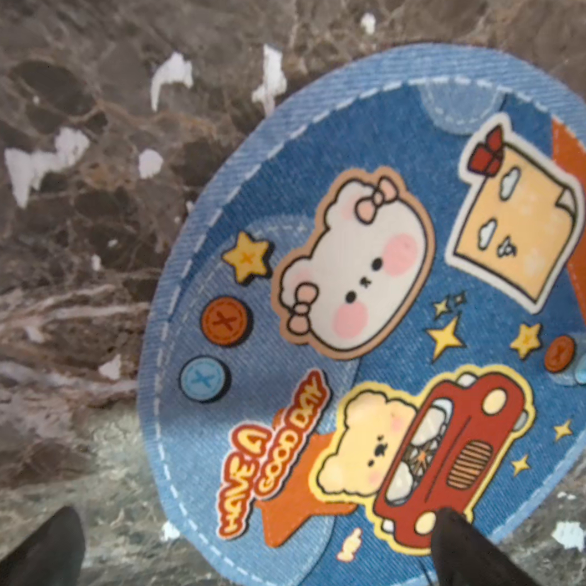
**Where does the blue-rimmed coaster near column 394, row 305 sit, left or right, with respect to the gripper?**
Right

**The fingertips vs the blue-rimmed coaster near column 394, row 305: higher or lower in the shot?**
Lower

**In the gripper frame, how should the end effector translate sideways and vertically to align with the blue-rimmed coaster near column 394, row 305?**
Right: 4.3 cm and up: 3.8 cm

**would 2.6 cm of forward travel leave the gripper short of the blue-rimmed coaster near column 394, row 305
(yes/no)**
Yes

